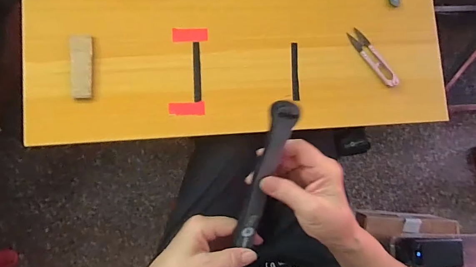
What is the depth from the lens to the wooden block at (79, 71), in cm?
41.8
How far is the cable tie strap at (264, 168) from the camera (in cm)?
33.4
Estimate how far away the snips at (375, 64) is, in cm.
47.0
